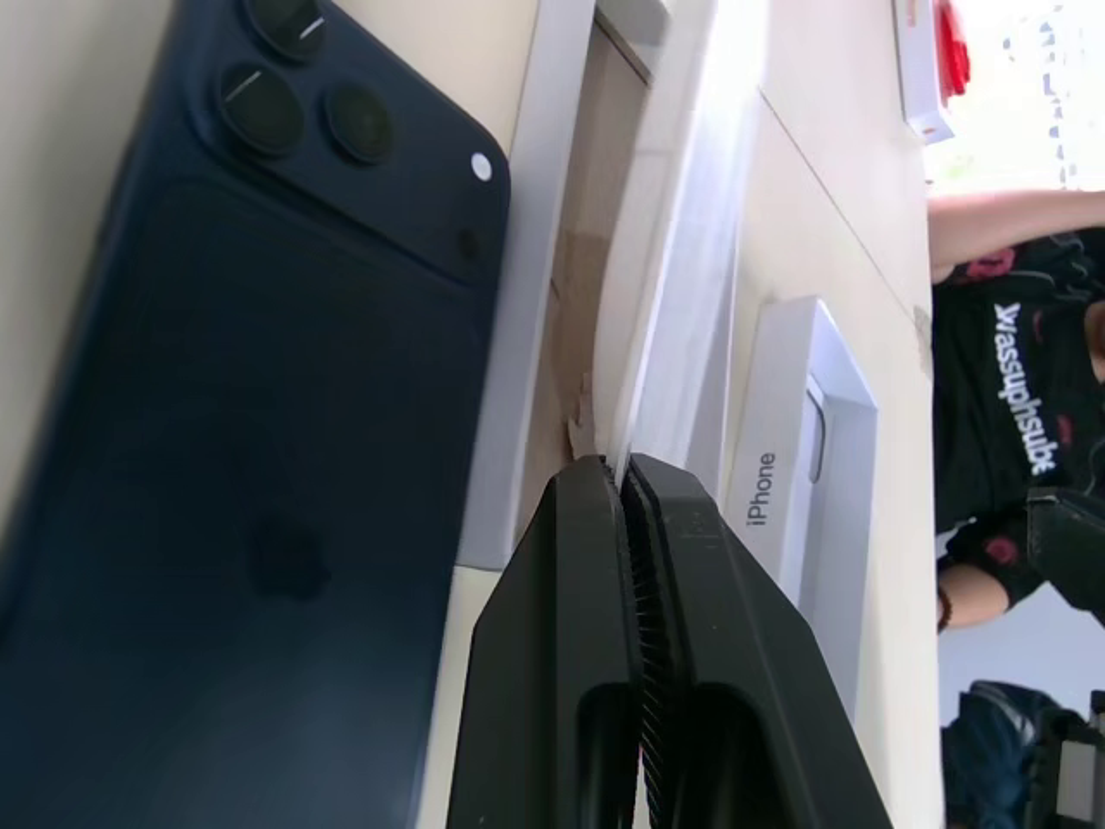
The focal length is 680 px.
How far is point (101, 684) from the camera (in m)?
0.093
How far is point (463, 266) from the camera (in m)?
0.148
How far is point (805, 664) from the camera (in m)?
0.062
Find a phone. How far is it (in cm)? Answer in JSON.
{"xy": [235, 527], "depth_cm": 10.7}
